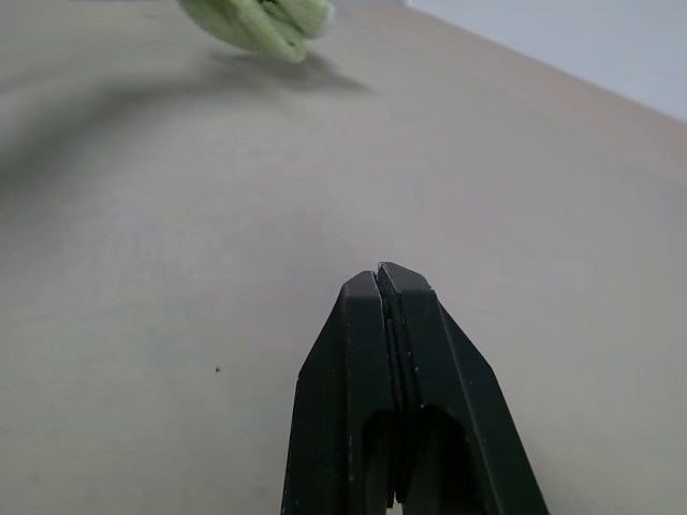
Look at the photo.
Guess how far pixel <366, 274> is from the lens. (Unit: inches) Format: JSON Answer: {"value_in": 3.5}
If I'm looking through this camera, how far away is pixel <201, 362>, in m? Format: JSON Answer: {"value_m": 0.167}
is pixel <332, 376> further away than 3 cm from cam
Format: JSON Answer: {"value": true}
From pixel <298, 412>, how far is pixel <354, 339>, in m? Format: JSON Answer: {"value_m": 0.014}
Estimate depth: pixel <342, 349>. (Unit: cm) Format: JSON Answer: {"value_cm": 6.8}
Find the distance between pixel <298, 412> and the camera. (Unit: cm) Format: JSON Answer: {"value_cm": 6.0}
